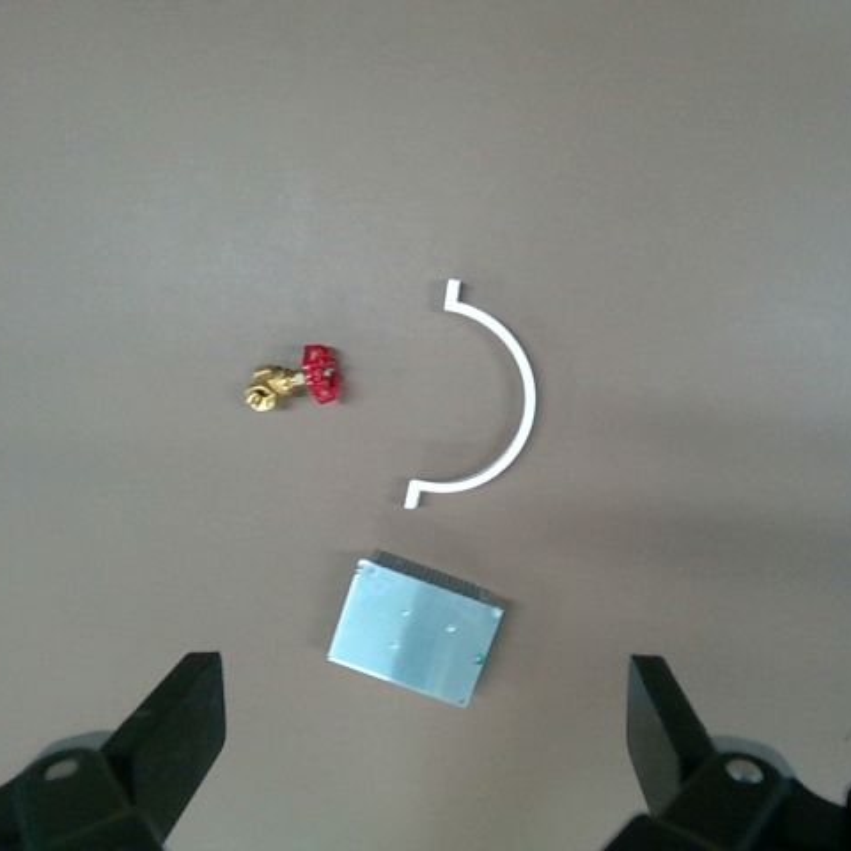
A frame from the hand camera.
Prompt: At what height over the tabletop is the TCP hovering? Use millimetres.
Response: Approx. 444 mm.

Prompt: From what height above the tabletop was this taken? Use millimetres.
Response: Approx. 598 mm.

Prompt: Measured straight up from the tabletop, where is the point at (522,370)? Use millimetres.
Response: Approx. 15 mm.

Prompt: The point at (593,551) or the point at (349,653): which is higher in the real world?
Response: The point at (349,653).

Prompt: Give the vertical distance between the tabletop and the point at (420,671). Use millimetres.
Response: Approx. 36 mm.

